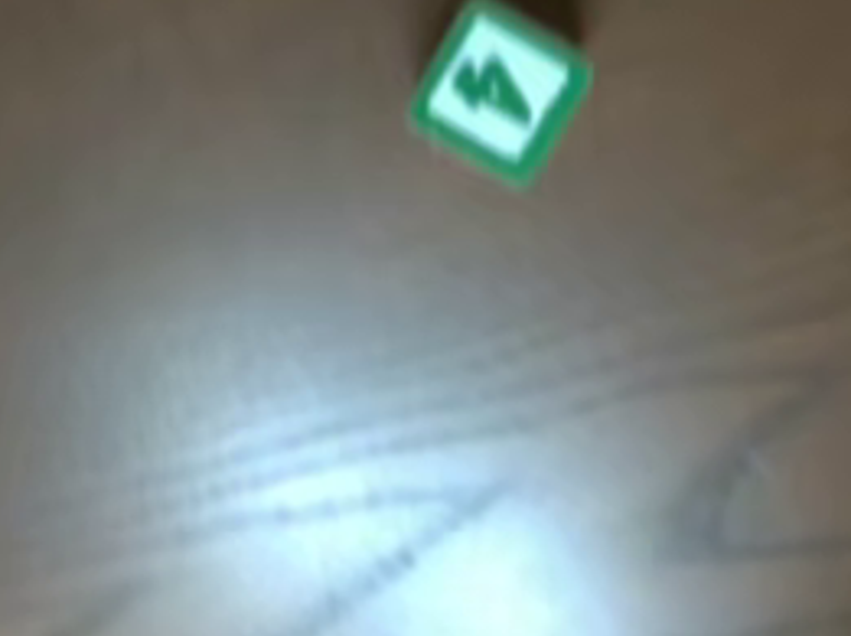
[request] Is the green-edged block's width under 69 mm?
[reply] yes
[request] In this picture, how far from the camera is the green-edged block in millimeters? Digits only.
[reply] 220
